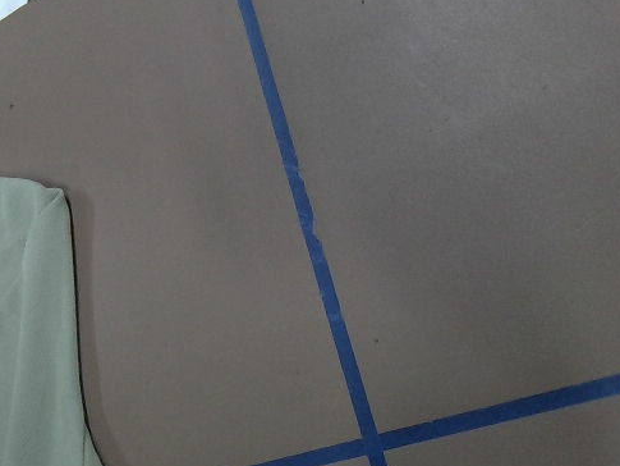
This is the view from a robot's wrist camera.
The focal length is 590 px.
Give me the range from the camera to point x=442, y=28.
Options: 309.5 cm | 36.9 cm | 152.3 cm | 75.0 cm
36.9 cm
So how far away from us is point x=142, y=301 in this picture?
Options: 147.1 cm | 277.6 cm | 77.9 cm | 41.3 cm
41.3 cm
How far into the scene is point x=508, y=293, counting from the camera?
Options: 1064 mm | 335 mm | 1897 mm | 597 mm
335 mm
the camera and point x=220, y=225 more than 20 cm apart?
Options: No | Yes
Yes
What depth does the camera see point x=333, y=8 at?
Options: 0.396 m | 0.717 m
0.396 m
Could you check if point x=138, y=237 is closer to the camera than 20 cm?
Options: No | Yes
No
